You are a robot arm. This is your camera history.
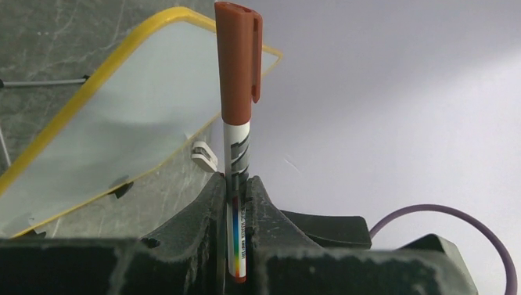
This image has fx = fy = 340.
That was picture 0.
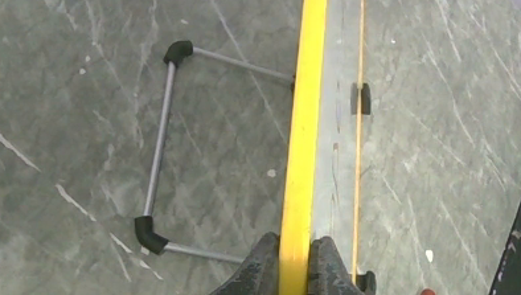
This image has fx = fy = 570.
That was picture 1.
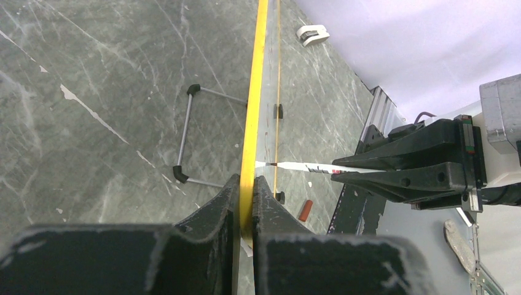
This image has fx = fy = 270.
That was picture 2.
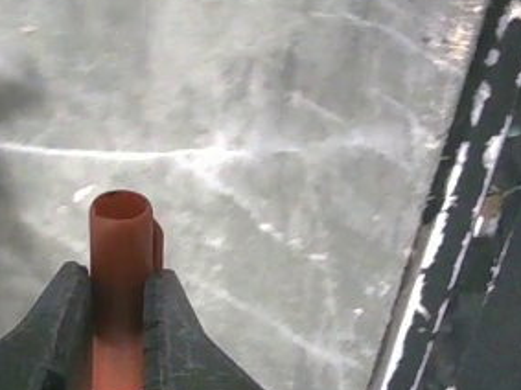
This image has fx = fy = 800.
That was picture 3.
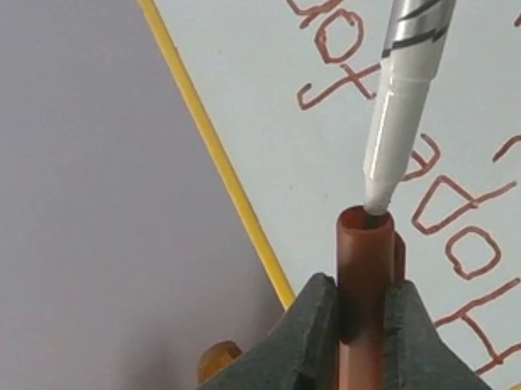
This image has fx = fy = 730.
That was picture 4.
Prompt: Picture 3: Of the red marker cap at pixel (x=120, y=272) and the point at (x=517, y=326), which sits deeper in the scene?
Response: The point at (x=517, y=326).

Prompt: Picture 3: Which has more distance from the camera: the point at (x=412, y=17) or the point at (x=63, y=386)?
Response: The point at (x=412, y=17).

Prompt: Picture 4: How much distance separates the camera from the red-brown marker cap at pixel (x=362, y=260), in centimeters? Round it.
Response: 14 cm.

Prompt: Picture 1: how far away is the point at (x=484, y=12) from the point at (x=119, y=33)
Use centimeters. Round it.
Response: 47 cm.

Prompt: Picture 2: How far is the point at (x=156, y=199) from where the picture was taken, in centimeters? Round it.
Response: 32 cm.

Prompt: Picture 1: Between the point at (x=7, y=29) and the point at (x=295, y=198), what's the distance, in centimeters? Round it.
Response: 30 cm.

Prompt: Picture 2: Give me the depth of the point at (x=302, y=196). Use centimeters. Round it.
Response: 46 cm.

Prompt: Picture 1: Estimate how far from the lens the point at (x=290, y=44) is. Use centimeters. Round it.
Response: 48 cm.

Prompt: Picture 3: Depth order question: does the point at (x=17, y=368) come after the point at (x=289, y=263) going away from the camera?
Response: No.

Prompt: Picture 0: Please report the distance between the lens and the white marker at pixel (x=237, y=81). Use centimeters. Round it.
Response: 11 cm.

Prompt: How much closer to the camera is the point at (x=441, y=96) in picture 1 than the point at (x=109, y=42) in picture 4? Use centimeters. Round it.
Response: 14 cm.

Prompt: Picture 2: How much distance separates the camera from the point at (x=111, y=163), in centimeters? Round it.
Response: 31 cm.

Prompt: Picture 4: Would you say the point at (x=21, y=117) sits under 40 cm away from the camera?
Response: No.

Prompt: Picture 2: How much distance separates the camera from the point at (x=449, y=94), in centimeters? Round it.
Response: 73 cm.

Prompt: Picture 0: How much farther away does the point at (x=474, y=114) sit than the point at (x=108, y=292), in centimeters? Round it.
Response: 76 cm.

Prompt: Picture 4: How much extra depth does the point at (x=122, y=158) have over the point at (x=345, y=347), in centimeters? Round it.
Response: 63 cm.

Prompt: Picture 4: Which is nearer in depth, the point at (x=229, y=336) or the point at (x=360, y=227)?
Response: The point at (x=360, y=227).

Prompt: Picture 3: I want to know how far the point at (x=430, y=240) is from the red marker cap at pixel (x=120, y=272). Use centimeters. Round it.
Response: 11 cm.

